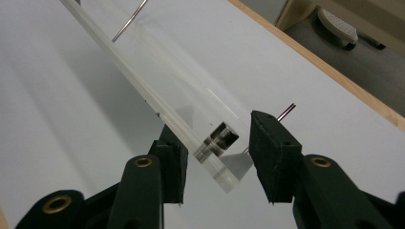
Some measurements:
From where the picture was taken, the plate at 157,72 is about 32 cm away.
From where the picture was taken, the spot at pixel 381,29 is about 107 cm away.
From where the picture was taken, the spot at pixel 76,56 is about 31 cm away.
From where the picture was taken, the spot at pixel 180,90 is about 31 cm away.
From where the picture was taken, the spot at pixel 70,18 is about 35 cm away.
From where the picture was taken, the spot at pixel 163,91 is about 30 cm away.
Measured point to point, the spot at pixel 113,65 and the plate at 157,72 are 7 cm apart.
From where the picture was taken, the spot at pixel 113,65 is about 31 cm away.
